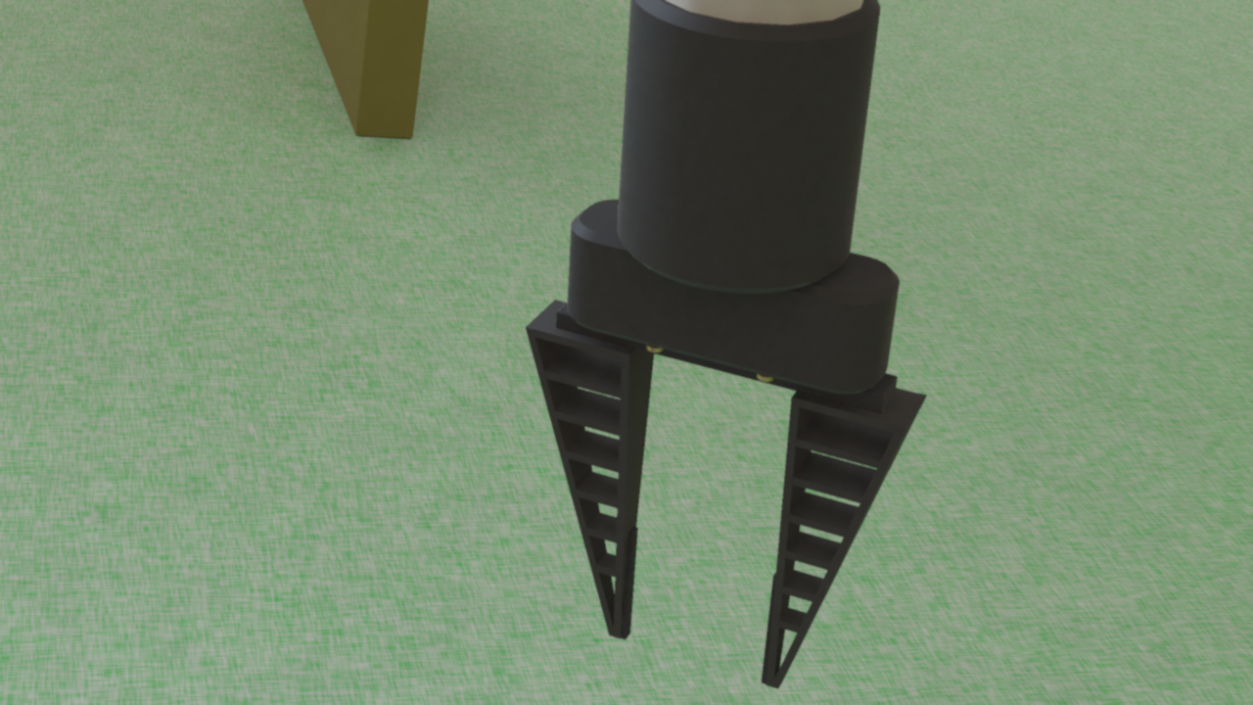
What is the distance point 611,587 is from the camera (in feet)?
2.036

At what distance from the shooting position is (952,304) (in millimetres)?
2964

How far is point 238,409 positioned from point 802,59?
191.2 cm

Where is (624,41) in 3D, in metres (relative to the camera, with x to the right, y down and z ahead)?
(-0.005, -0.627, 3.907)

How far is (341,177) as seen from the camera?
3026 mm

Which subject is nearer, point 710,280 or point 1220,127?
point 710,280

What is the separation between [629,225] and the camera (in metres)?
0.527

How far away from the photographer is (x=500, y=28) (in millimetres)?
3851

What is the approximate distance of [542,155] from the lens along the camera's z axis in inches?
128.18

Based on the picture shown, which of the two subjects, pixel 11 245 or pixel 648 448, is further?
pixel 11 245

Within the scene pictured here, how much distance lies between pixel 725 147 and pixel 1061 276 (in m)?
2.728

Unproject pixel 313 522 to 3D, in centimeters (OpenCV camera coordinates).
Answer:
(-34.4, 18.7, 212.7)

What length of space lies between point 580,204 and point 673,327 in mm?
2550

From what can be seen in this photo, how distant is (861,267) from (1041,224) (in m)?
2.883

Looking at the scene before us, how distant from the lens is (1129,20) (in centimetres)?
473.0

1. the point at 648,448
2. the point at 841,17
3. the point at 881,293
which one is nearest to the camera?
the point at 841,17

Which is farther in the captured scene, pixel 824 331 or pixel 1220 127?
pixel 1220 127

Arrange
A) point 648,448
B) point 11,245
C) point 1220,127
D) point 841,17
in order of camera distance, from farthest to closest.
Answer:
point 1220,127 → point 11,245 → point 648,448 → point 841,17

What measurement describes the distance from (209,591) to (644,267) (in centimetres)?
152.2

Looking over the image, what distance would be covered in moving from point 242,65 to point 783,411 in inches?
54.05

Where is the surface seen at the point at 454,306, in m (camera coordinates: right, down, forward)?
(-0.237, -0.063, 2.673)

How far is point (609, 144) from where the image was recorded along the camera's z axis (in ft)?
11.006

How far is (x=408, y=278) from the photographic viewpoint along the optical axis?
273.2cm
